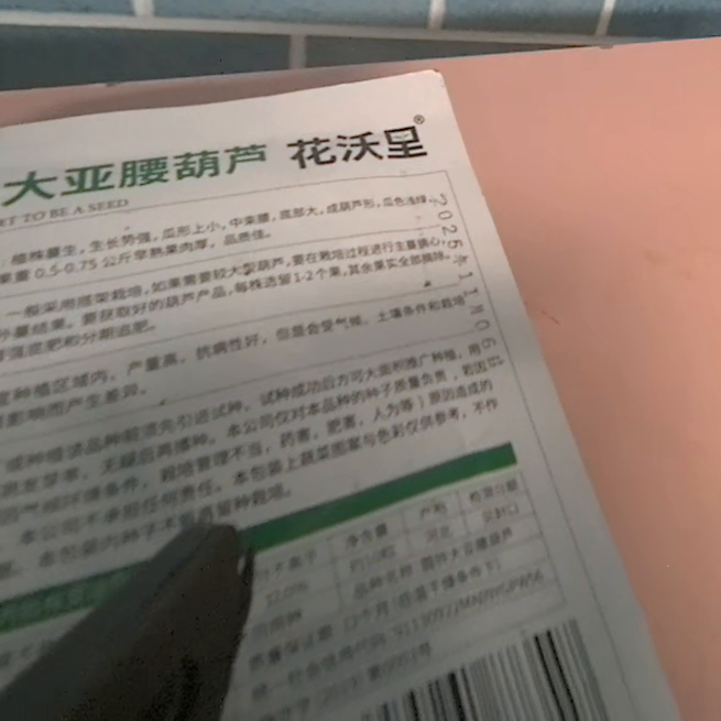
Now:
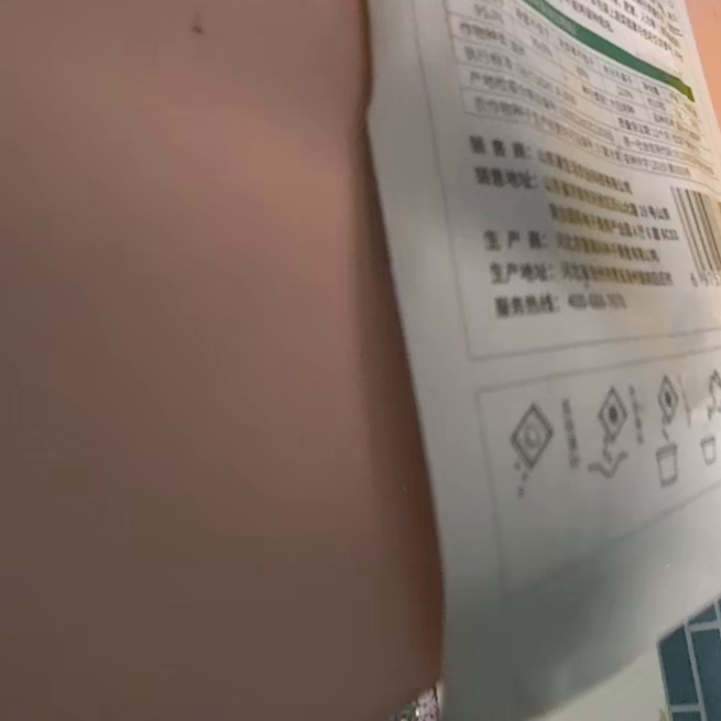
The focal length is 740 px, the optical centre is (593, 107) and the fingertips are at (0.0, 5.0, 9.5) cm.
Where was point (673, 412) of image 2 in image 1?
out of view
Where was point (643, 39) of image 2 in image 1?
[376, 448]
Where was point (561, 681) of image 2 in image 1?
out of view
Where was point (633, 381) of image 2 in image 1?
out of view
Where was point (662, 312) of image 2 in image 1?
out of view
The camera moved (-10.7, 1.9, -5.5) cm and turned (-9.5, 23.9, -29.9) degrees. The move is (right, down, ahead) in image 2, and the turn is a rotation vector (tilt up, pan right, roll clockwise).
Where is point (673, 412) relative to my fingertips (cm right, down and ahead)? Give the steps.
Match in image 1: out of view, so can't triangulate
Estimated depth ≈ 11.3 cm
Right of the camera ≈ 1.2 cm
Down from the camera ≈ 4.3 cm
Offset = (right, down, depth) - fingertips = (1.2, 4.3, 11.3) - (0.0, 5.0, 9.5) = (1.2, -0.7, 1.8) cm
Would the fingertips close on that exact spot? no
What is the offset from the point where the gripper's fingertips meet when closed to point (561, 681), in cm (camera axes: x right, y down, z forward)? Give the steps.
Match in image 1: out of view, so can't triangulate
Estimated depth ≈ 7.7 cm
Right of the camera ≈ -0.3 cm
Down from the camera ≈ 5.6 cm
Offset = (right, down, depth) - fingertips = (-0.3, 5.6, 7.7) - (0.0, 5.0, 9.5) = (-0.3, 0.6, -1.8) cm
Would the fingertips close on that exact spot? yes
